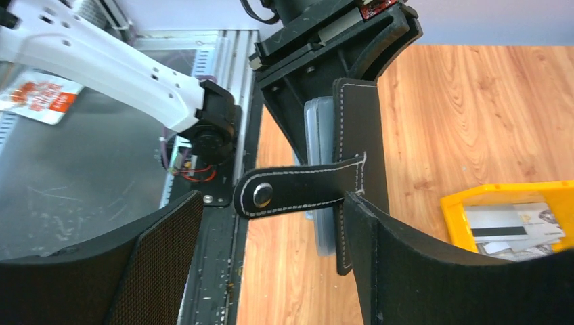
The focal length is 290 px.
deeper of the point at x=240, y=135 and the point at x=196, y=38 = point at x=196, y=38
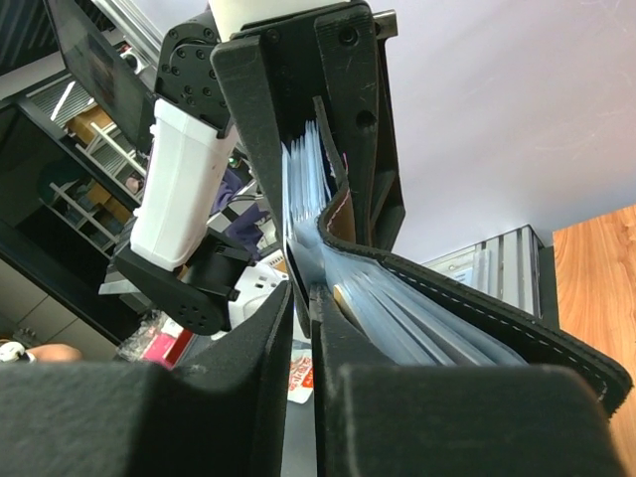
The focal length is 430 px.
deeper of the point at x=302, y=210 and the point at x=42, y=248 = point at x=42, y=248
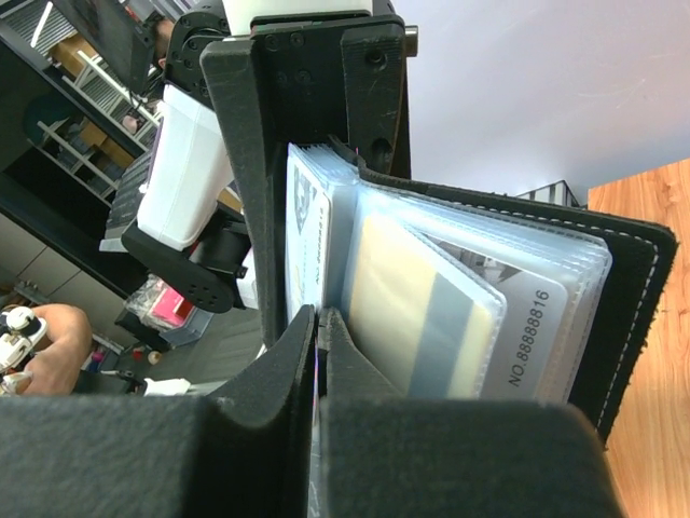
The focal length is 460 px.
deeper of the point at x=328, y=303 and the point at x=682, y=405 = point at x=682, y=405
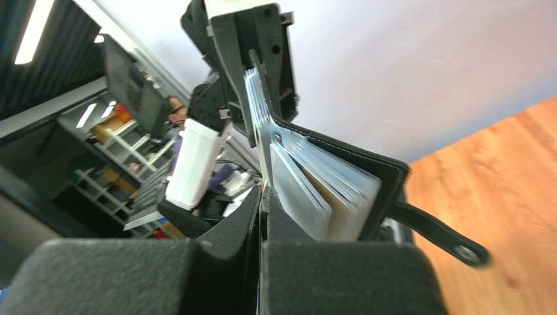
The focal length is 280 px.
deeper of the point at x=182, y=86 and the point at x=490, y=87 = point at x=182, y=86
